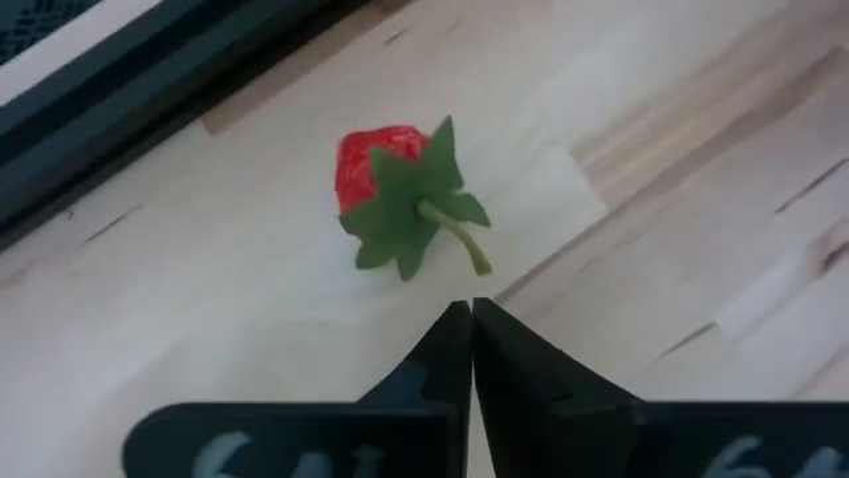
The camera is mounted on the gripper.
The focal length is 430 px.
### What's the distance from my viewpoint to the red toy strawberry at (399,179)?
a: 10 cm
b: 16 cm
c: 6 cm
a

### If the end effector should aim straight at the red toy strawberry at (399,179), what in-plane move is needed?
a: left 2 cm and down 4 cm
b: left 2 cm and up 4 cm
b

